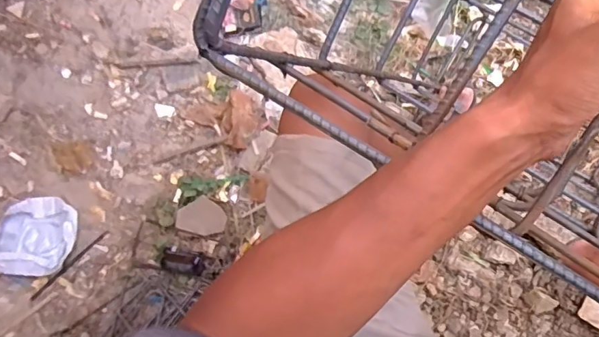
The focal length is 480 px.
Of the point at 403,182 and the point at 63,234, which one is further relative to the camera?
the point at 63,234

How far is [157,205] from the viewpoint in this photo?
1079 millimetres

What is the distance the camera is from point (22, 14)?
1.240 meters

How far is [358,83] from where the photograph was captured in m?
1.083

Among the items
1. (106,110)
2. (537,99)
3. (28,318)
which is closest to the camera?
(537,99)

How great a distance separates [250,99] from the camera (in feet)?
3.658

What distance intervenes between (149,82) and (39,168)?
0.284 metres

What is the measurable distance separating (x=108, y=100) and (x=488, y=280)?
90.6 cm

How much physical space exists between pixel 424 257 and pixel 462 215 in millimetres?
36

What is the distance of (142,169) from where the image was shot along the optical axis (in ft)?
3.676

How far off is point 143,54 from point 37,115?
9.82 inches

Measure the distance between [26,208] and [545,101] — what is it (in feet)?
3.581

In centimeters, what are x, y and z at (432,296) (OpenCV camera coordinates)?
(26.6, 25.7, 91.4)

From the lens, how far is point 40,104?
1.183 meters

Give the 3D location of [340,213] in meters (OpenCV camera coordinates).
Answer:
(0.026, 0.028, 0.290)

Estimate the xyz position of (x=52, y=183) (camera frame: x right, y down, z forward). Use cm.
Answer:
(-49.4, 3.6, 112.4)

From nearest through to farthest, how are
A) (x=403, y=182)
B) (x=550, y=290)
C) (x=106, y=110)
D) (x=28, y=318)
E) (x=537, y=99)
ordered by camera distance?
(x=537, y=99)
(x=403, y=182)
(x=550, y=290)
(x=28, y=318)
(x=106, y=110)

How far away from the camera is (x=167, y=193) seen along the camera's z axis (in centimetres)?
108.7

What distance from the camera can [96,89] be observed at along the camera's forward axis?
46.66 inches

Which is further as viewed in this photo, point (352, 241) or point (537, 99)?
point (352, 241)

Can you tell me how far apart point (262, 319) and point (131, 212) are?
86.4 centimetres

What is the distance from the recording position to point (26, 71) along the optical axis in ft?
3.945

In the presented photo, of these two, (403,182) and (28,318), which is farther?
(28,318)
